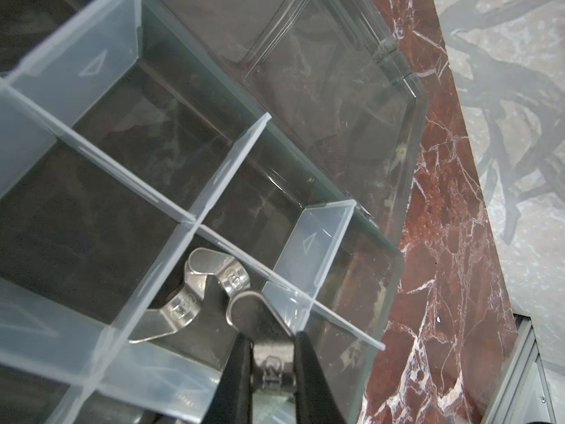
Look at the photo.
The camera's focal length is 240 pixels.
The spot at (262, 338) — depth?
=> ~8.8 cm
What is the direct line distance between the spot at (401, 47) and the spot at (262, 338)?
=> ~34.0 cm
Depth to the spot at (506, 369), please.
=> ~39.2 cm
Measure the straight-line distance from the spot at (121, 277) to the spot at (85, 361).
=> ~5.1 cm
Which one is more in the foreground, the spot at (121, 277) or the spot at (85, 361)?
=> the spot at (85, 361)
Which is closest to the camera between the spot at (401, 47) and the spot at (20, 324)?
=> the spot at (20, 324)
